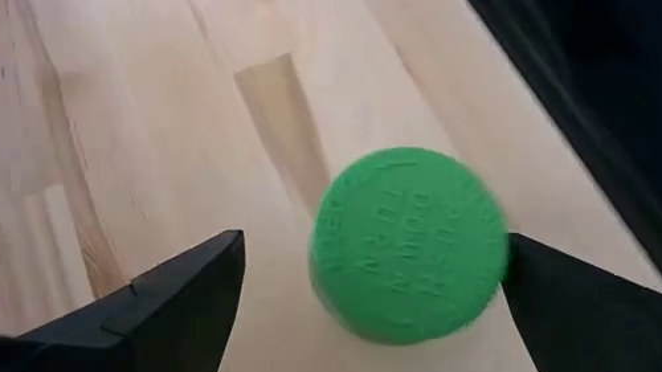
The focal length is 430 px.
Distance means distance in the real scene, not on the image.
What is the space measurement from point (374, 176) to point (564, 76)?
171 mm

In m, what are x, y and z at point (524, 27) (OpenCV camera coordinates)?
(0.105, -0.086, 0.227)

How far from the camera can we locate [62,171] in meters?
0.206

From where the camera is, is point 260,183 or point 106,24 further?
point 106,24

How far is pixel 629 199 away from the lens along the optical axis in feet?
0.642

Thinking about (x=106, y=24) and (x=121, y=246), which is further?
(x=106, y=24)

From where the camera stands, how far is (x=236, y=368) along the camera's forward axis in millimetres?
177

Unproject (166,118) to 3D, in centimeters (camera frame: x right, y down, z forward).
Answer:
(-8.2, -3.4, 21.4)

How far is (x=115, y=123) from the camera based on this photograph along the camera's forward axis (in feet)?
0.700

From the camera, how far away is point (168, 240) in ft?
0.638

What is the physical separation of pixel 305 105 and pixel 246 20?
0.202 ft

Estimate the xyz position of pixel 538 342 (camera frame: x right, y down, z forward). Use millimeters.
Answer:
(43, 33, 89)

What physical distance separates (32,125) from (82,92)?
0.093 feet

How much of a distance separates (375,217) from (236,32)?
0.172 meters

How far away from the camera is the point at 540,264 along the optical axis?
0.087 m

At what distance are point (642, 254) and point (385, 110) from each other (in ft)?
0.441

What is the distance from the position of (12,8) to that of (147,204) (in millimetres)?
146

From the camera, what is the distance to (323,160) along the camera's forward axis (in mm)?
205

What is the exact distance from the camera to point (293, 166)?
205 mm

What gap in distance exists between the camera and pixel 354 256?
0.309 ft

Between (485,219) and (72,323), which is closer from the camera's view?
(72,323)

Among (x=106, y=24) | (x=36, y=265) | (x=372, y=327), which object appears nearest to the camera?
(x=372, y=327)

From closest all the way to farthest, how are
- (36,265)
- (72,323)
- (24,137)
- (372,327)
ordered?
(72,323) → (372,327) → (36,265) → (24,137)
